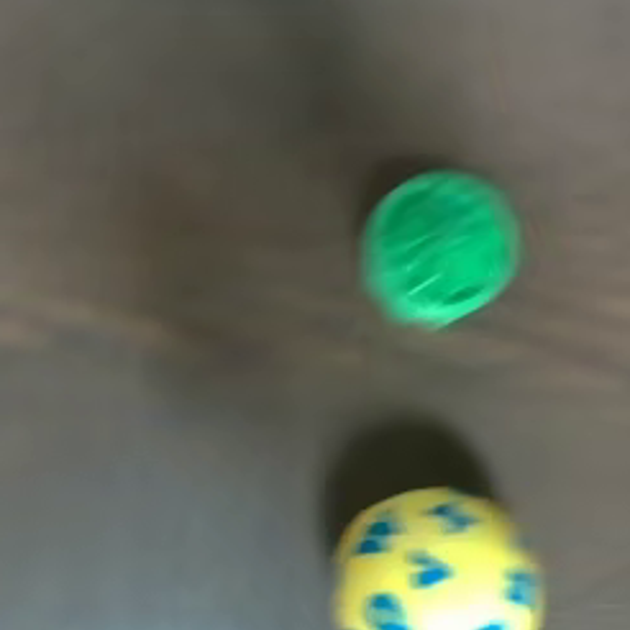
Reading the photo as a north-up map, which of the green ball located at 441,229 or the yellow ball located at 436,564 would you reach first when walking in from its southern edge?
the yellow ball
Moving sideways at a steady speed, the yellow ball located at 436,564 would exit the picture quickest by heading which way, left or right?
right
